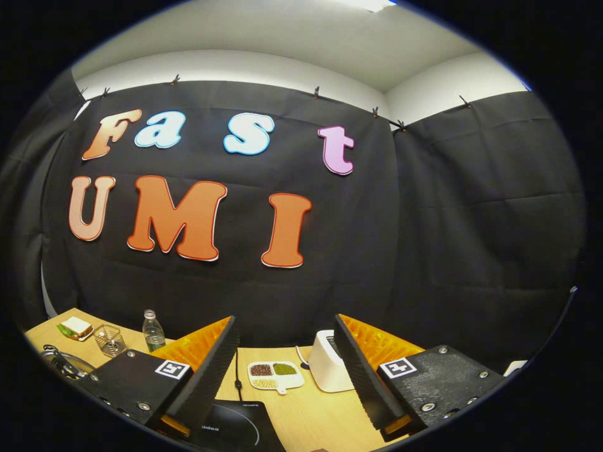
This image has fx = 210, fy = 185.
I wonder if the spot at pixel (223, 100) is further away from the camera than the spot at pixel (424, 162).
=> no
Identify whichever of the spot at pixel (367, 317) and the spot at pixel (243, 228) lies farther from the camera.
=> the spot at pixel (367, 317)
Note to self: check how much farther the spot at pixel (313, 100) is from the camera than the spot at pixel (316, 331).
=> about 11.4 cm
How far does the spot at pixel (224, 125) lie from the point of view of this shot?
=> about 62.0 cm
